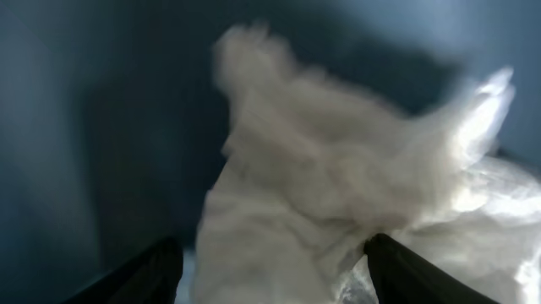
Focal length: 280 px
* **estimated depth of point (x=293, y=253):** 10 centimeters.
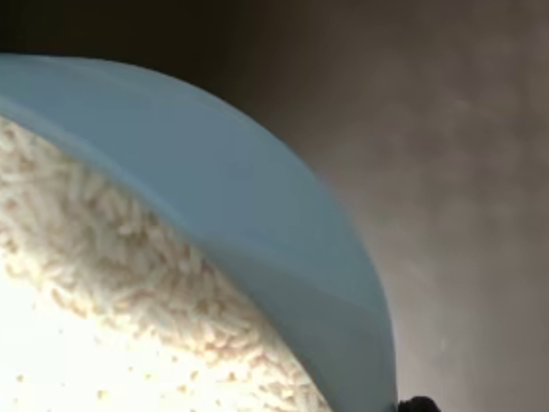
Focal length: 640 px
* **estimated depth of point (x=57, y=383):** 15 centimeters.
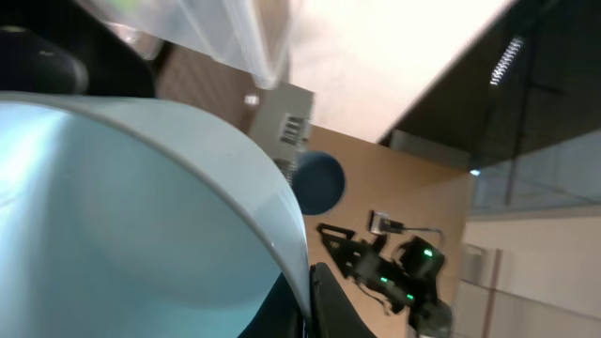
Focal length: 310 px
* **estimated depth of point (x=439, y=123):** 138 centimeters.
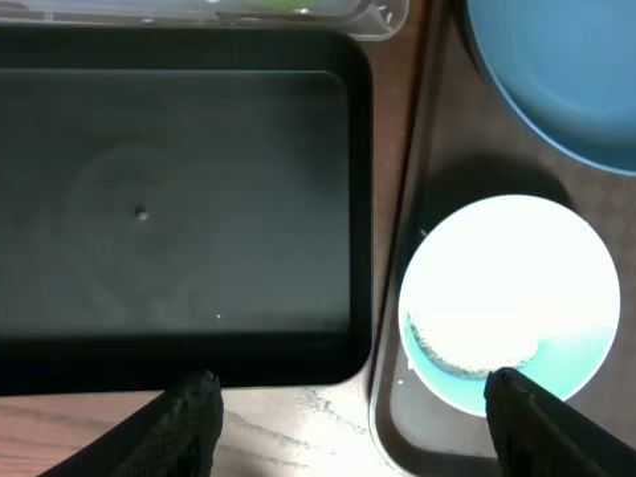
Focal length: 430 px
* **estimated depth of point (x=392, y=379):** 27 centimeters.
